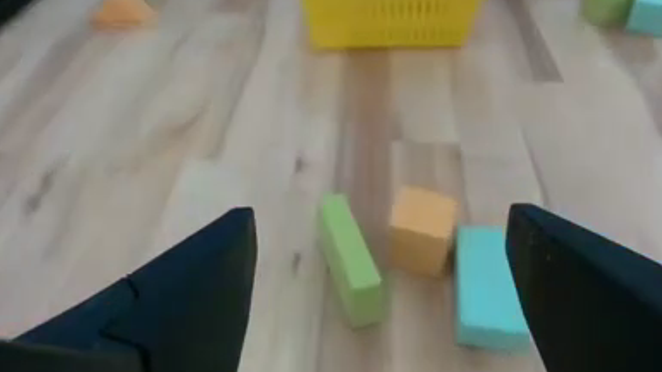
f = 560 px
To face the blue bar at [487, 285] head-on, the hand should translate 6.3 centimetres right and 9.8 centimetres down.
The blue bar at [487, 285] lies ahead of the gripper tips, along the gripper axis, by 12.2 centimetres.
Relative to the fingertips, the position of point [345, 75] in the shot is higher.
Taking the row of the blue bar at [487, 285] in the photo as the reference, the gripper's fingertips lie above it.
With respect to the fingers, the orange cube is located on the right.
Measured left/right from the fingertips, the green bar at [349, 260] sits 0.1 centimetres left.
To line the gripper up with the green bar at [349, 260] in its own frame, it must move 8.5 centimetres down.
